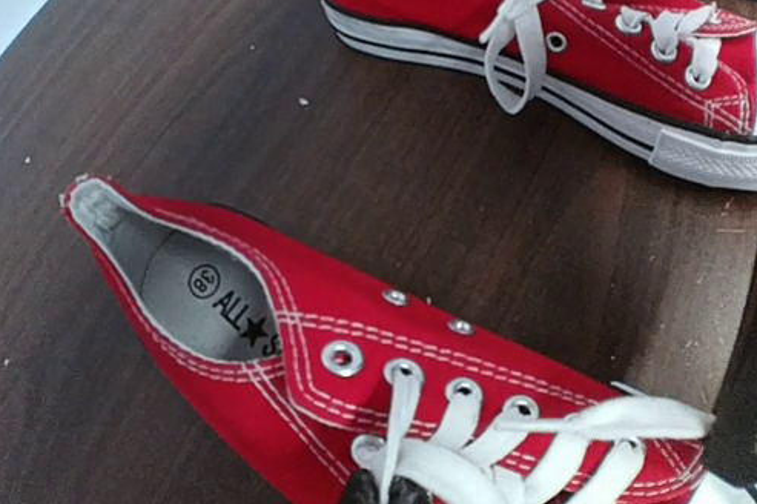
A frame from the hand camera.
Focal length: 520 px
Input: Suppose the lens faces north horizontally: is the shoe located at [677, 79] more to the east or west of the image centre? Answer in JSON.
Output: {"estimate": "east"}
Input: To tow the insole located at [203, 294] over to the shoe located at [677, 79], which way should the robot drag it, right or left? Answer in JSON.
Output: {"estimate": "right"}
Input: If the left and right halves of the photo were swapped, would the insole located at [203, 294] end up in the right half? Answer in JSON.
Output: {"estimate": "yes"}
